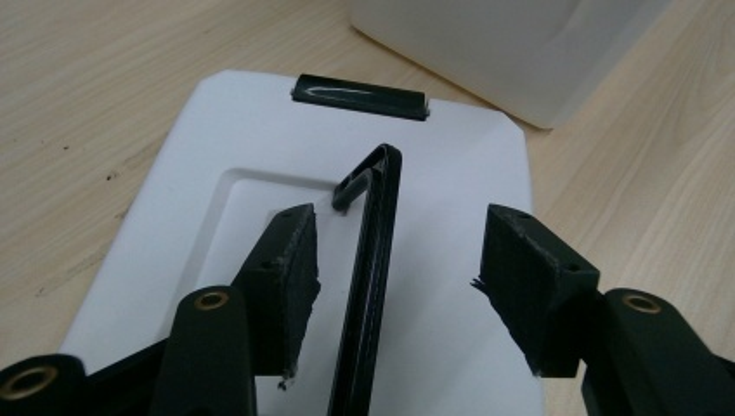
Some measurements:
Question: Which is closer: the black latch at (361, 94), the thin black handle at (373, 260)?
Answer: Going with the thin black handle.

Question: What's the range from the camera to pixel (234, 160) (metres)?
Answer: The camera is 0.174 m from pixel (234, 160).

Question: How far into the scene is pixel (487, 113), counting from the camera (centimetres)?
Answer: That's 19.2 cm.

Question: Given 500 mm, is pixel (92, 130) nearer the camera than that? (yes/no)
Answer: yes

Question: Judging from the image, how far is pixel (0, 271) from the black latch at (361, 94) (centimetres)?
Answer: I get 18.8 cm.

